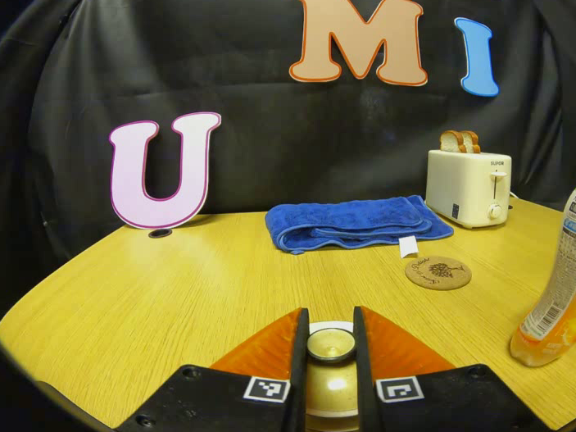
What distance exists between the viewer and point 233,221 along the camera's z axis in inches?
23.28

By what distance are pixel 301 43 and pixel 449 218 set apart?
1.810 ft

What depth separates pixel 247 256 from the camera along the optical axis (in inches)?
16.02

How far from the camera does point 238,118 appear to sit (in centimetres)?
55.5

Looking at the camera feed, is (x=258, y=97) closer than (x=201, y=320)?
No

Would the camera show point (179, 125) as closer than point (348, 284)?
No

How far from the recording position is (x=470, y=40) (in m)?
0.439

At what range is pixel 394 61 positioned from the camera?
489 millimetres

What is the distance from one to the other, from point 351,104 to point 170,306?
22.46 inches

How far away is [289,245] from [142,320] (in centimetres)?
26.1

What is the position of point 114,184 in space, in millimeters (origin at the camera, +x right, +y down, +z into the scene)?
(-435, -75, 543)

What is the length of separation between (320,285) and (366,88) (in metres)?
0.504

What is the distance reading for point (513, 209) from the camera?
512 millimetres

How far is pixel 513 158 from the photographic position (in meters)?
0.552

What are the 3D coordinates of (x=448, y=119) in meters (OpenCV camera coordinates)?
(0.417, -0.290, 0.554)

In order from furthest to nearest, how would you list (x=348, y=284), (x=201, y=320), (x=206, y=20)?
(x=206, y=20)
(x=348, y=284)
(x=201, y=320)

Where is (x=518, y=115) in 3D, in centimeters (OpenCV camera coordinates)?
(67.5, -33.5, 50.1)

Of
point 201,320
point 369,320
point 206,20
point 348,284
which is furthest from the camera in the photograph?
point 206,20

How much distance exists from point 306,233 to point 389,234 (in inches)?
5.50

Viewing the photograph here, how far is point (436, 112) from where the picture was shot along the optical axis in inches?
21.62

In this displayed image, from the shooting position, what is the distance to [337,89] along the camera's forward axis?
20.70 inches

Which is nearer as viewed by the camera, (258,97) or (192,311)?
(192,311)

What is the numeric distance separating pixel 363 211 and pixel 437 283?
0.248 metres
